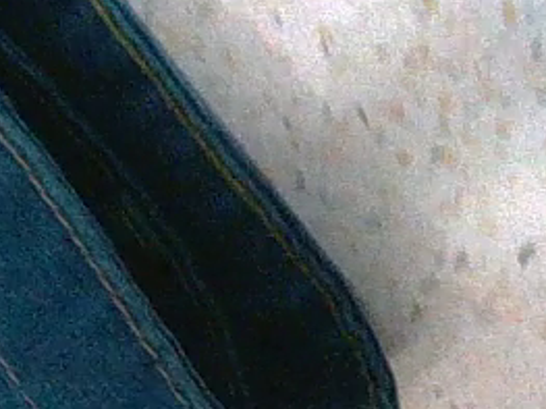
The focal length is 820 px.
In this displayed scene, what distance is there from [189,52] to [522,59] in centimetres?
5.1

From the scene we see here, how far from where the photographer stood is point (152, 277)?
0.14 meters

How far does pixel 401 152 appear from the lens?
0.12 metres

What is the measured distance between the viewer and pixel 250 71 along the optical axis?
12.8cm

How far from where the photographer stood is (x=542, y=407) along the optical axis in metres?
0.13

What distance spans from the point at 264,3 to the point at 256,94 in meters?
0.01

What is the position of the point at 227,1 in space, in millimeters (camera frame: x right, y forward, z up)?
(-7, 125, 31)

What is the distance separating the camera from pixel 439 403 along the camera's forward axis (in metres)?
0.14

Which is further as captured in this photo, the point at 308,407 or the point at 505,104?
the point at 308,407

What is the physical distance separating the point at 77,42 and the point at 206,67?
0.02 m

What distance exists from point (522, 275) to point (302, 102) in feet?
0.14

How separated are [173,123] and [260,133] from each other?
0.01m

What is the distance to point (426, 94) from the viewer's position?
0.384ft

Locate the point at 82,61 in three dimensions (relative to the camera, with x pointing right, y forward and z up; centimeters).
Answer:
(-3.3, 13.9, 2.5)

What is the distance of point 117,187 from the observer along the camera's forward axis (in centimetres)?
14.2

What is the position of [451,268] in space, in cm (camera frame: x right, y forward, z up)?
(2.7, 12.5, -1.0)

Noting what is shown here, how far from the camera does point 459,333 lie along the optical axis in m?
0.13

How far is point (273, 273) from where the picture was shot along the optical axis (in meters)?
0.14

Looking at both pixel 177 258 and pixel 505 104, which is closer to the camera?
pixel 505 104
